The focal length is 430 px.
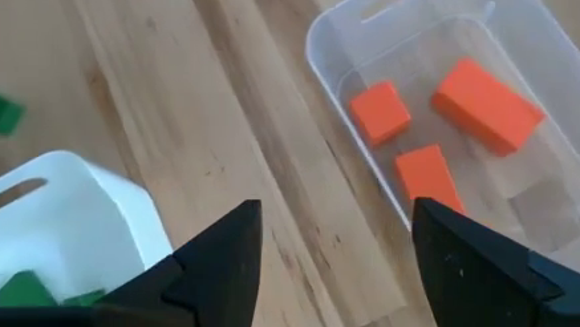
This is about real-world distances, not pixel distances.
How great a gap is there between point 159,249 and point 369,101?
0.17 m

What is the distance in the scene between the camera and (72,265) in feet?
1.04

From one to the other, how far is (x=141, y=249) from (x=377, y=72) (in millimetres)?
198

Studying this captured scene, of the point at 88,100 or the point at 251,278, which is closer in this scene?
the point at 251,278

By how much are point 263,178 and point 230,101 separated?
2.52 inches

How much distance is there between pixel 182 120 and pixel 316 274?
0.15 meters

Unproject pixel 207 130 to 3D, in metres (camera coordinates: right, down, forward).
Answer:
(-0.061, -0.024, 0.322)

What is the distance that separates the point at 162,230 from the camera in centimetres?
31.0

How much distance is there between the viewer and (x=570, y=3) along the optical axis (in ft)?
0.98

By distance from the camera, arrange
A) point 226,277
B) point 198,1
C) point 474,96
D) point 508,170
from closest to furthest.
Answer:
point 226,277
point 474,96
point 508,170
point 198,1

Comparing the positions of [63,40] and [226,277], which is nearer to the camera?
[226,277]

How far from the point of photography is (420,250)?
100 mm

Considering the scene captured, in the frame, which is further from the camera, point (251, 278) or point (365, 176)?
point (365, 176)

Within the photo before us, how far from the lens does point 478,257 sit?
74 millimetres

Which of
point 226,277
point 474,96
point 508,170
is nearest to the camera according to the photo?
point 226,277

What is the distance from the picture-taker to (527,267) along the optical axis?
6.8 centimetres

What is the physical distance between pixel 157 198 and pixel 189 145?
0.148 ft

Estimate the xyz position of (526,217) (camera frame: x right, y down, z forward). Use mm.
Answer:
(156, 35, 281)

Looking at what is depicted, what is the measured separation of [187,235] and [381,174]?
0.14m

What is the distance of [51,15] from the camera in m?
0.36

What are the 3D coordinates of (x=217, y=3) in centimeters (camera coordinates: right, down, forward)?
(-5.8, -12.7, 33.7)

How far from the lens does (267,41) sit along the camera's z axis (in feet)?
1.07

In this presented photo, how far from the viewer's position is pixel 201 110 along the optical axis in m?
0.33
